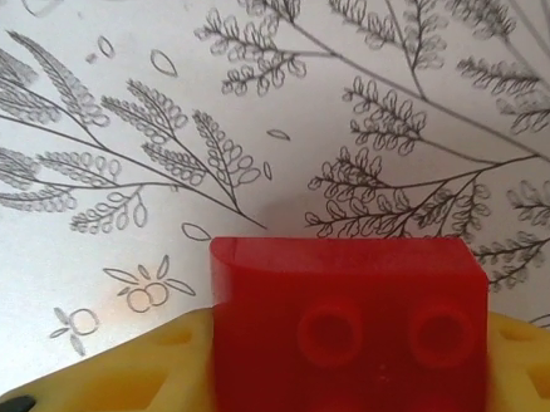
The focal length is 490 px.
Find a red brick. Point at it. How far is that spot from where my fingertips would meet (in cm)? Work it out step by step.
Where the fingertips would meet: pixel (345, 338), depth ≈ 9.3 cm
Red brick: pixel (347, 304), depth ≈ 7.1 cm
Forward = object depth - fingertip depth = 7.1 - 9.3 = -2.2 cm
Right of the fingertips ≈ 0.0 cm
Down from the fingertips ≈ -1.3 cm
Distance = sqrt(forward^2 + right^2 + down^2) = sqrt((-2.2)^2 + 0.0^2 + (-1.3)^2) = 2.6 cm
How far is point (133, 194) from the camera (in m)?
0.105
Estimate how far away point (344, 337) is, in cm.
7.1
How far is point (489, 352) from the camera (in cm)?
7.4
